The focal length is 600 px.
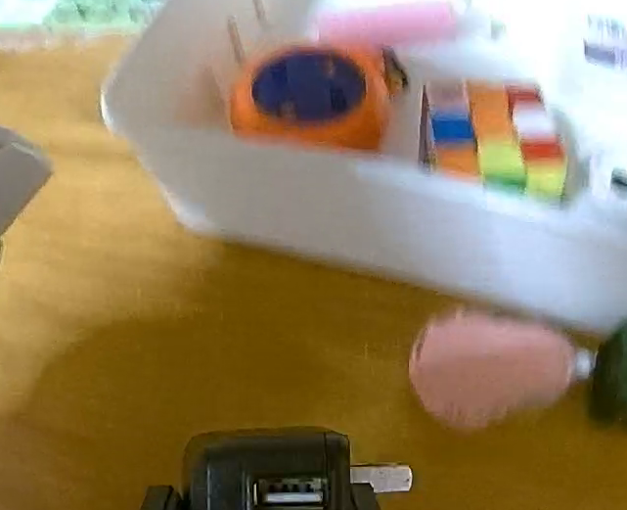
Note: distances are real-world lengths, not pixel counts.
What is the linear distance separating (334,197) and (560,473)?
0.144 metres

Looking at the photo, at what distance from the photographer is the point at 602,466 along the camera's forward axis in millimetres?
220

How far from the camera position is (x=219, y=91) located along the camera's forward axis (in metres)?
0.311

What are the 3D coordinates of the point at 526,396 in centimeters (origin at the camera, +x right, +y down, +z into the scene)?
(8.5, 5.3, 22.3)

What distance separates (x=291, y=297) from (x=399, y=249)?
63 mm

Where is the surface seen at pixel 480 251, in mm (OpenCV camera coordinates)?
(58, -2, 204)

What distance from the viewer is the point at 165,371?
253mm

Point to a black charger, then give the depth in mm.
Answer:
(268, 487), 103 mm

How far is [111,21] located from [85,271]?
0.196m

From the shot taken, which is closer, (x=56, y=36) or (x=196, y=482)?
(x=196, y=482)

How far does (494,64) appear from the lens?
1.066ft

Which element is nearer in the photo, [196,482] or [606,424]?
[196,482]

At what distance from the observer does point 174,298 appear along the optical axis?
0.269m

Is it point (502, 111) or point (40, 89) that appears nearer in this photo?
point (502, 111)

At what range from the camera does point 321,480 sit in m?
0.104

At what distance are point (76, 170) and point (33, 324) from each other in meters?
0.091

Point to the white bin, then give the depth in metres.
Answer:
[449,233], 0.199 metres

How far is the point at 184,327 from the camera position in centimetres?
26.2

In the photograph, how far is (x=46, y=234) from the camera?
29.3 cm
